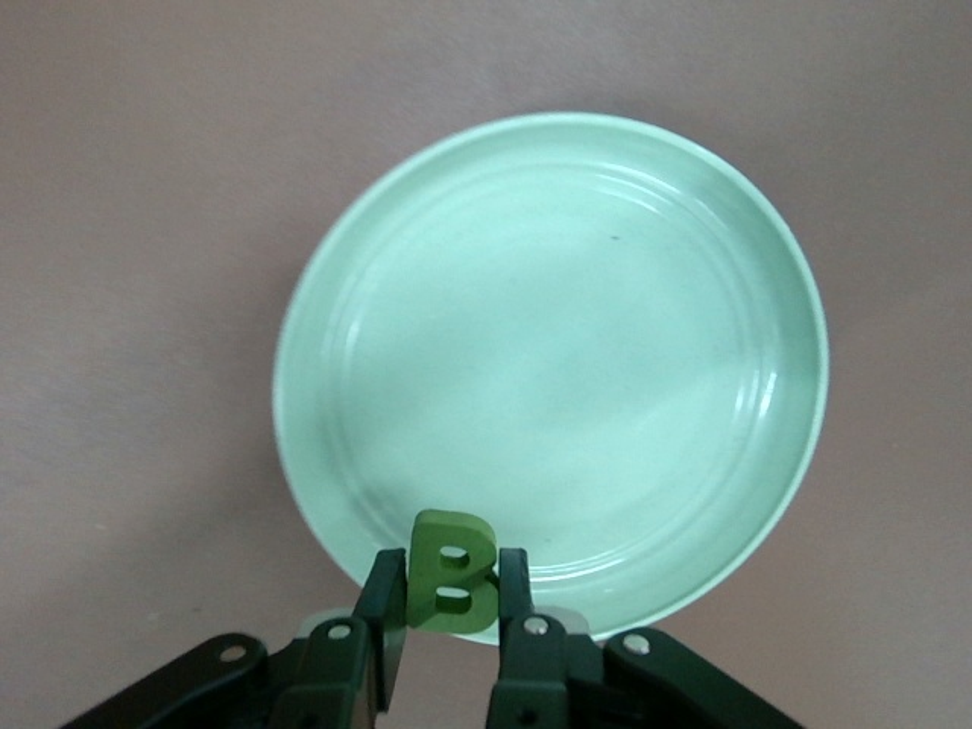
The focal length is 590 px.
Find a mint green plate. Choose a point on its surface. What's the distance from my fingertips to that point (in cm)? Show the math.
Where the fingertips would meet: pixel (450, 581), depth ≈ 16.4 cm
Mint green plate: pixel (555, 334), depth ≈ 22.3 cm
Forward = object depth - fingertip depth = 22.3 - 16.4 = 5.9 cm
Right of the fingertips ≈ 3.6 cm
Down from the fingertips ≈ -7.2 cm
Total distance = sqrt(forward^2 + right^2 + down^2) = sqrt(5.9^2 + 3.6^2 + (-7.2)^2) = 10.0 cm
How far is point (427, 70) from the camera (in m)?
0.20
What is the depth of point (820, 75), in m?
0.21
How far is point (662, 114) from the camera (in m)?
0.21
